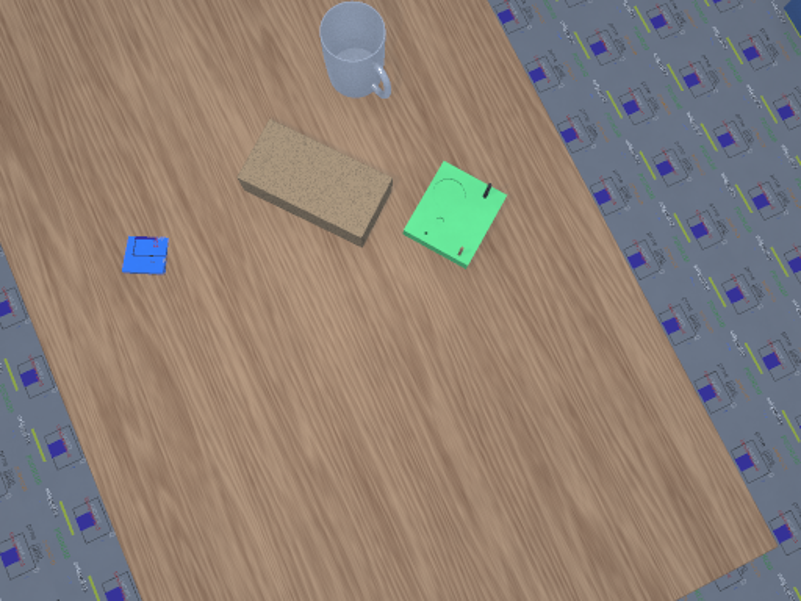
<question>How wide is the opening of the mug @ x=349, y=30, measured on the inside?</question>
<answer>Around 8.7 centimetres.</answer>
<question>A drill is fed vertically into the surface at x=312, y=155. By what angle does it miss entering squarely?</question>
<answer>Around 0 deg.</answer>
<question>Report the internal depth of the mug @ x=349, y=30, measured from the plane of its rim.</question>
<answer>Around 11.4 centimetres.</answer>
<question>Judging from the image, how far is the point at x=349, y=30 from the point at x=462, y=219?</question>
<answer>Around 32.5 centimetres.</answer>
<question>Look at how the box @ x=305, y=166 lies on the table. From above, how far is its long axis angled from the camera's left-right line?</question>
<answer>Around 26 deg.</answer>
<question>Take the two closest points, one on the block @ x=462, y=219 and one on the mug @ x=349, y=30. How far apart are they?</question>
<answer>Around 12.1 centimetres.</answer>
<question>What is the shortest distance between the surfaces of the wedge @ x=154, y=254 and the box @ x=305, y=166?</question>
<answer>Around 12.9 centimetres.</answer>
